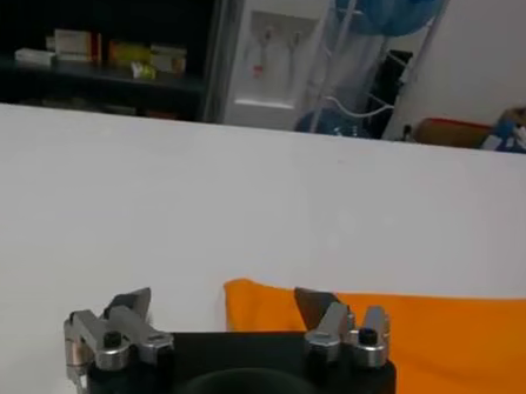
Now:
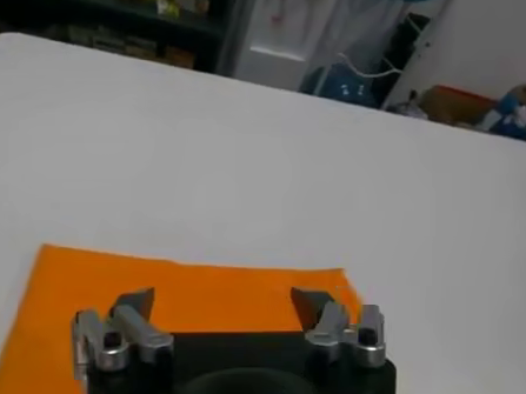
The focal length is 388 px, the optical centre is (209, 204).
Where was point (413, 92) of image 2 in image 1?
[407, 127]
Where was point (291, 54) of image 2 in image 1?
[278, 103]
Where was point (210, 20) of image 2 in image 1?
[188, 78]
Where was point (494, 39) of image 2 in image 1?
[477, 66]
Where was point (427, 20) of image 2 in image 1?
[410, 55]
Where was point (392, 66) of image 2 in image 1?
[383, 102]
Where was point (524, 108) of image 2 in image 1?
[523, 129]
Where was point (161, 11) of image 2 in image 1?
[137, 75]
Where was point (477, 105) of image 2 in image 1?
[472, 133]
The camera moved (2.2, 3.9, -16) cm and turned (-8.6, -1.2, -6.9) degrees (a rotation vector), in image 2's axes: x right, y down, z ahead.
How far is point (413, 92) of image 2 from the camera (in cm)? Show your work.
In image 1: (407, 127)
Lens distortion: small
With the camera's turn undone = (407, 127) rotated by (8.6, 1.2, 6.9) degrees = (437, 90)
Shift in x = 437 - 413 = 24 px
Pixels from centre = 437 - 209 = 228 px
Depth = (focal length * move right - pixels from centre * move ahead) / shift = (388 * 2.2 - 228 * (-16)) / 24 = (853.6 - (-3648)) / 24 = 4501.6 / 24 = 187.6 cm
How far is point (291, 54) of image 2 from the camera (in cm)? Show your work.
In image 1: (278, 103)
Lens distortion: small
With the camera's turn undone = (278, 103) rotated by (8.6, 1.2, 6.9) degrees = (306, 48)
Shift in x = 306 - 291 = 15 px
Pixels from centre = 306 - 209 = 97 px
Depth = (focal length * move right - pixels from centre * move ahead) / shift = (388 * 2.2 - 97 * (-16)) / 15 = (853.6 - (-1552)) / 15 = 2405.6 / 15 = 160.4 cm
